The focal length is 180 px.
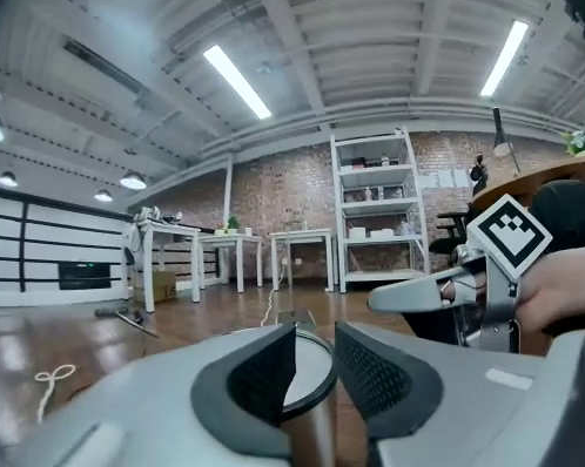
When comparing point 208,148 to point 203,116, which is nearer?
point 203,116

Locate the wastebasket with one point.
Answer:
(311, 435)

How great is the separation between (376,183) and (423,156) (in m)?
0.954

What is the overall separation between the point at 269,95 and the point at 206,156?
75.77 inches

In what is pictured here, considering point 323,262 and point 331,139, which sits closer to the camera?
point 331,139

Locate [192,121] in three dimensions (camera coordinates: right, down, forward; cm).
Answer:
(-193.0, -209.3, 283.3)

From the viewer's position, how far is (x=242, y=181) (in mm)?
3386

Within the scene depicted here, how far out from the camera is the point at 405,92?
2.055 metres

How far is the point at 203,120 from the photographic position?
2557mm

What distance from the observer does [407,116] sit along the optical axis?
230.3 cm

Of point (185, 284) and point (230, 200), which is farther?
point (230, 200)

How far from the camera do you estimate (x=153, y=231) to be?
146.9 centimetres

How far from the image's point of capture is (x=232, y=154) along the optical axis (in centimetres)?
345.2

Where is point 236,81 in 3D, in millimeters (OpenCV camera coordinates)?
(-675, -1713, 1626)

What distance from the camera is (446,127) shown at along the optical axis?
2.045m

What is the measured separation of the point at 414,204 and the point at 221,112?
11.260 feet

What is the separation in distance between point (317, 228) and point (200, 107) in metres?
2.795

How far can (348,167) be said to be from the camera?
6.632 feet
